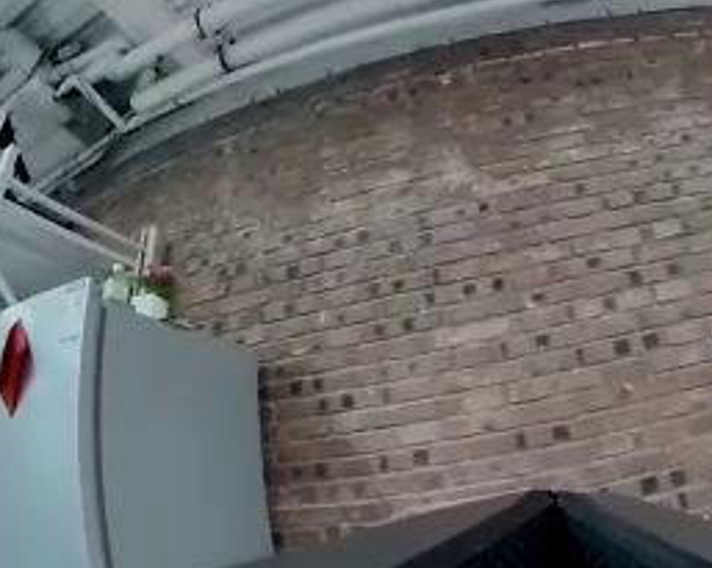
Say which is nearer to the lens: the spot at pixel column 602, row 403 or the spot at pixel column 281, row 184. Reply in plain English. Weighing the spot at pixel column 602, row 403 against the spot at pixel column 281, row 184 for camera distance, the nearer is the spot at pixel column 602, row 403.
Estimate the real-world distance between the spot at pixel column 414, row 397 and the spot at pixel column 533, row 422. A rough figure will do. Reply in plain English. The spot at pixel column 533, row 422 lies at a distance from the spot at pixel column 414, row 397 of about 0.32 m.
is the spot at pixel column 533, row 422 further away than 2 m from cam no
